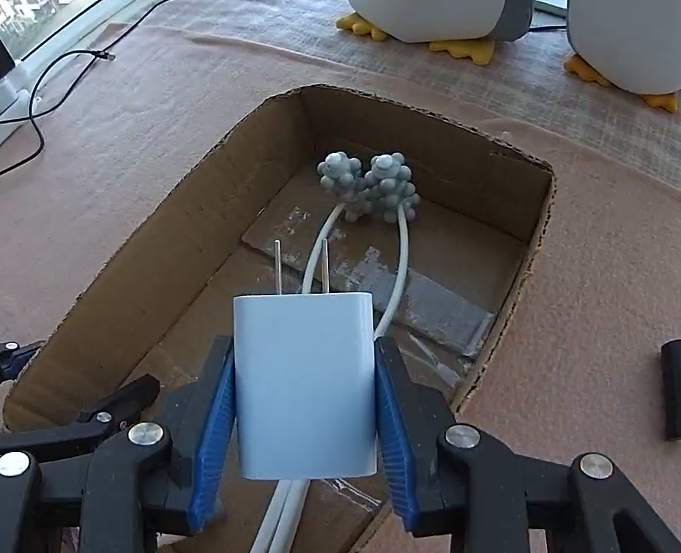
Question: what is the distance from camera to the spot at <563, 211> minus the distance to the white charger at <305, 384>
Answer: Something like 147 mm.

Question: what is the distance from camera to the spot at <336, 213> minus the distance to the spot at <87, 503>
Answer: Something like 188 mm.

Question: what is the distance from camera to the spot at <55, 141> minus the distance to the spot at <509, 23>
Answer: Something like 72 mm.

Question: what is the distance from camera to the spot at <34, 126> minus the distance to the spot at <231, 297>
Answer: Something like 136 mm.

Question: Checking: how far is the spot at <336, 213> from the white charger at <305, 384>?
Answer: Just about 152 mm.

Question: What's the distance between the spot at <87, 503> and the spot at <55, 141>?
Answer: Straight line: 444 mm.

